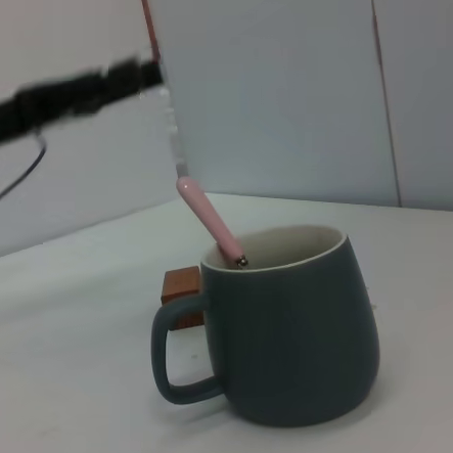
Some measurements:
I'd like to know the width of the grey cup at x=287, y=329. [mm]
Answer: 119 mm
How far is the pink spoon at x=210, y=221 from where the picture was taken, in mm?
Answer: 360 mm
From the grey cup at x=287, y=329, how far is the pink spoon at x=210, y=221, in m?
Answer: 0.085 m
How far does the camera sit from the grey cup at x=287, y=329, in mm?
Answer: 305 mm
